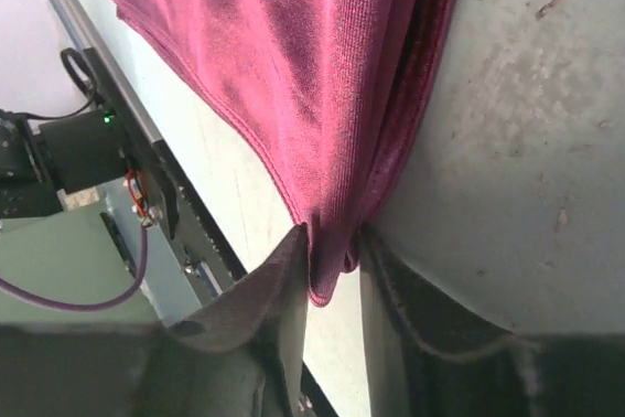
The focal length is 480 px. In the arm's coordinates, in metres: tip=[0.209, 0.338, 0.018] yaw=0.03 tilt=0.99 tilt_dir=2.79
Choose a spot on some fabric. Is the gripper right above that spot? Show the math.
Fabric: at (289, 6)
Going straight down, the gripper lands at: (335, 234)
Gap right in the picture ~ -0.027 m
Gap up in the picture ~ 0.064 m
Picture right, in the arm's axes = (cos(yaw), sin(yaw)) = (cos(0.03), sin(0.03)) = (1.000, 0.030)
Picture up, in the arm's axes = (-sin(yaw), cos(yaw)) = (-0.030, 1.000)
Move = gap right * picture right + gap up * picture up = -0.027 * (1.000, 0.030) + 0.064 * (-0.030, 1.000) = (-0.029, 0.063) m
New position = tip + move = (0.209, 0.338) + (-0.029, 0.063) = (0.180, 0.401) m
Length of the move = sqrt((-0.029)**2 + 0.063**2) = 0.069 m
Lined up (within 0.02 m)? 0.069 >= 0.02, so no
